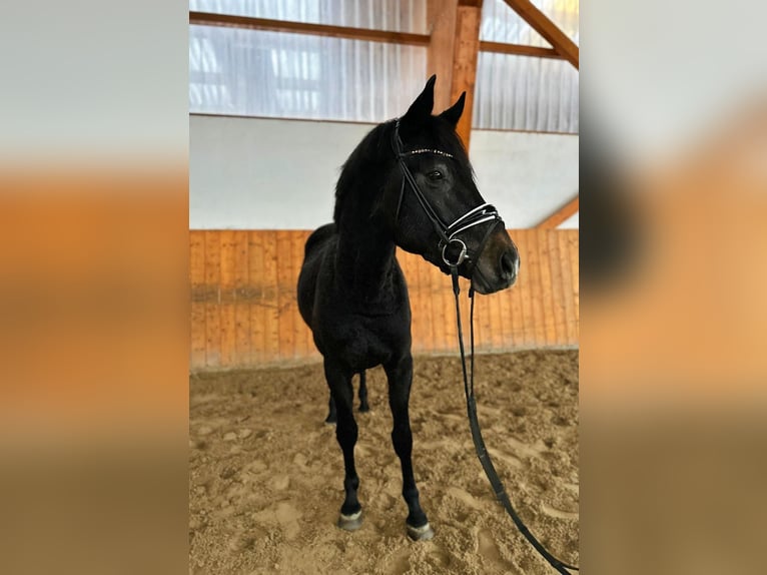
Please report the distance between the lens and the black horse at (370, 272).
(A) 2010 cm (B) 476 cm (C) 978 cm (D) 232 cm
Answer: D
